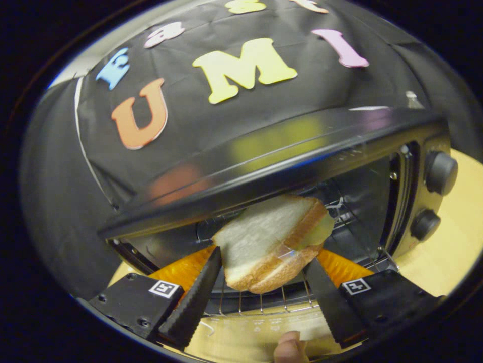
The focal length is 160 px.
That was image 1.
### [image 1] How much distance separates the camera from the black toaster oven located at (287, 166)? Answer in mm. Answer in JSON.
{"result_mm": 78}

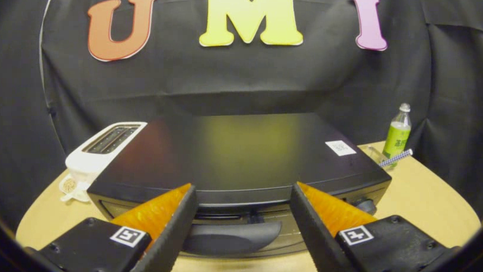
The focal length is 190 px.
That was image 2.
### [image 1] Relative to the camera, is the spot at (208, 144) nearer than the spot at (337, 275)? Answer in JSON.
{"result": false}

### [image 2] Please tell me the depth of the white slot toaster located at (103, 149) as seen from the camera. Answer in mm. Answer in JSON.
{"result_mm": 288}

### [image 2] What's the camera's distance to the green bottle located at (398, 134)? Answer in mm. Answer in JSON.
{"result_mm": 361}

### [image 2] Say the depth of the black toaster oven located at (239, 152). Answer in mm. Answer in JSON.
{"result_mm": 225}

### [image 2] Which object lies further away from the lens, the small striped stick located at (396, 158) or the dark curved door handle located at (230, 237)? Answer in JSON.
{"result": "small striped stick"}

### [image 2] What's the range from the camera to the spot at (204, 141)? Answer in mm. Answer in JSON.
{"result_mm": 253}

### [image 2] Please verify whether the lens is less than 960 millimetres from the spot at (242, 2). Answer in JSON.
{"result": true}

